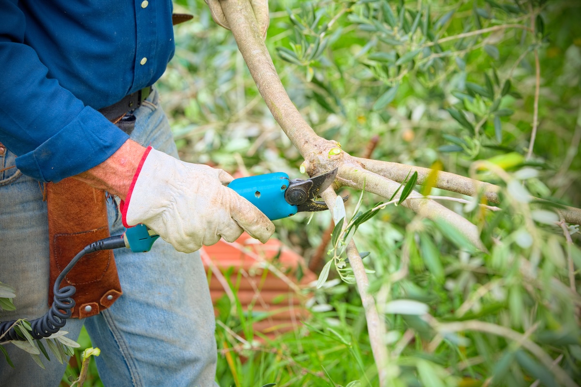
> Compute the norm of the vector from the work glove at (189, 203) to the electric pruning shear at (262, 198).
[1] 4 centimeters [2] 10 centimeters [3] 6 centimeters [4] 2 centimeters
[2] 10 centimeters
> Range to the work glove at (189, 203)?
[1] 18 centimeters [2] 74 centimeters [3] 9 centimeters [4] 36 centimeters
[2] 74 centimeters
> How far from the camera would you say the blue tool housing at (266, 194) is?
[1] 117 centimeters [2] 51 centimeters [3] 77 centimeters
[3] 77 centimeters
> What's the distance to the electric pruning shear at (262, 198) from the camera position?
[1] 55 centimeters [2] 109 centimeters [3] 78 centimeters
[3] 78 centimeters
> How far is the shirt cuff at (73, 148) from me, looking through this camera?
[1] 70 centimeters [2] 114 centimeters
[1] 70 centimeters
